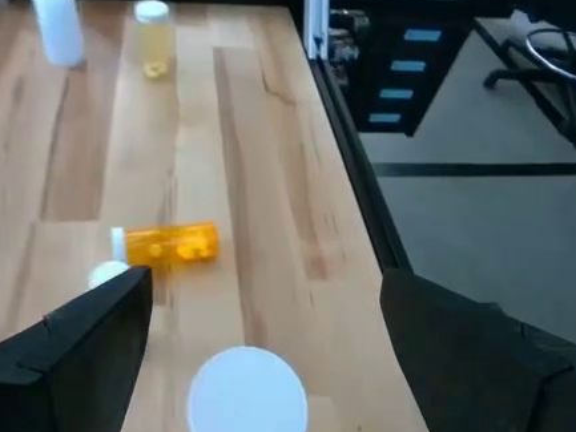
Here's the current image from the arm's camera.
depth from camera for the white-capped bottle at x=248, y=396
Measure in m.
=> Somewhere near 0.160 meters.
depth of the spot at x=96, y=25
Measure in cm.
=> I'd estimate 41.6 centimeters.
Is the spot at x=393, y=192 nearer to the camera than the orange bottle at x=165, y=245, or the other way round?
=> It looks like the orange bottle at x=165, y=245 is nearer.
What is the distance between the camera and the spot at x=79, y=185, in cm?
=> The camera is 28.7 centimeters from the spot at x=79, y=185.
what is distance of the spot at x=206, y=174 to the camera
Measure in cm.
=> Maybe 31.4 centimeters.
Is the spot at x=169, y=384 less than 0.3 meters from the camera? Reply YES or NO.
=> YES
